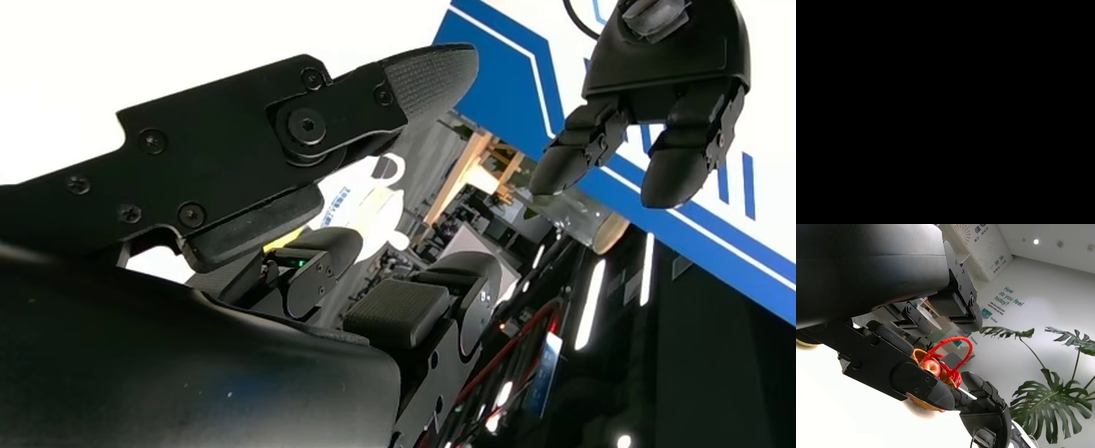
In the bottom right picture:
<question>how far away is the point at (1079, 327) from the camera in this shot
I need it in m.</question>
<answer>2.53 m</answer>
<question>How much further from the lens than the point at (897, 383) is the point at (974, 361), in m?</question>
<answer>3.22 m</answer>
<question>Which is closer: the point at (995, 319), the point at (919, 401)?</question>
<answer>the point at (919, 401)</answer>
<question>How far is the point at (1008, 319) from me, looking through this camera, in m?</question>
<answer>3.32 m</answer>
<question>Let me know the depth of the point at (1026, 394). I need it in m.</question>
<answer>1.54 m</answer>
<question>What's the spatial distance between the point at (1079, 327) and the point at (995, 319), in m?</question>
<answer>1.35 m</answer>
